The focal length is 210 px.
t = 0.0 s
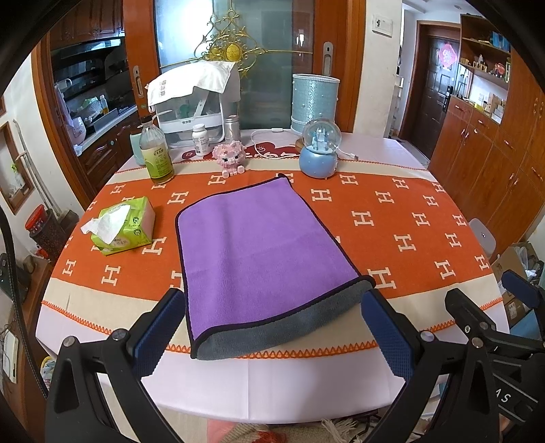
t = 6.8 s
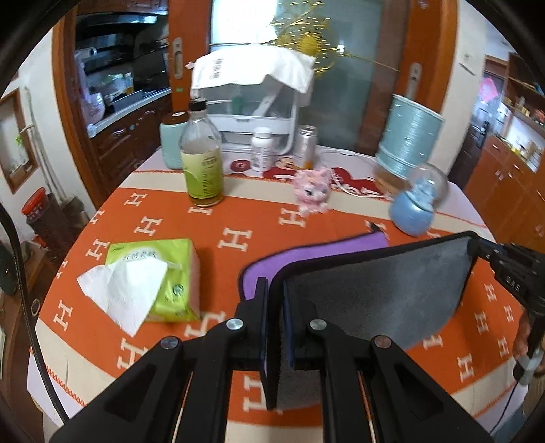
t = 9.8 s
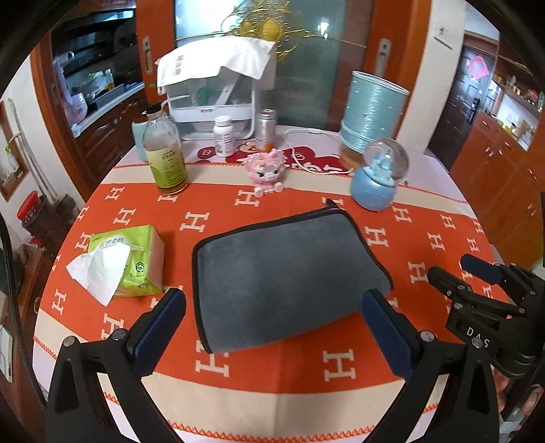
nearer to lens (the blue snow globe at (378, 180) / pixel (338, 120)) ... the blue snow globe at (378, 180)
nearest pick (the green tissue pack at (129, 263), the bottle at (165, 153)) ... the green tissue pack
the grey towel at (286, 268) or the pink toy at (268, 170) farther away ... the pink toy
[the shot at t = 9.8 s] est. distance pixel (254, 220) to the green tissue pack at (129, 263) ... 22.7 cm
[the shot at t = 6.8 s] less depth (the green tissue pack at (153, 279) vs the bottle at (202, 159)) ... the green tissue pack
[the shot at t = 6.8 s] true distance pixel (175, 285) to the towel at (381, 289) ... 20.6 cm
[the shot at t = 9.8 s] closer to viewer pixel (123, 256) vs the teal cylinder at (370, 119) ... pixel (123, 256)
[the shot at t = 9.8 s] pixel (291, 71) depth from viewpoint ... 52.6 cm
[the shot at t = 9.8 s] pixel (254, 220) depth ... 38.0 cm
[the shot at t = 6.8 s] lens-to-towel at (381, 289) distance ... 13.5 cm
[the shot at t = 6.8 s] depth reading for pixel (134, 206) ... 38.1 cm
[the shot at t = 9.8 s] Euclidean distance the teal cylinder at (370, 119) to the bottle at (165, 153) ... 42.3 cm
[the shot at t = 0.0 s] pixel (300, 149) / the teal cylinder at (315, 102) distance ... 16.7 cm
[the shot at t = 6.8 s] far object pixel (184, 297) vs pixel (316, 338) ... pixel (184, 297)
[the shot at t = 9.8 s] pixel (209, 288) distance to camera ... 28.1 cm
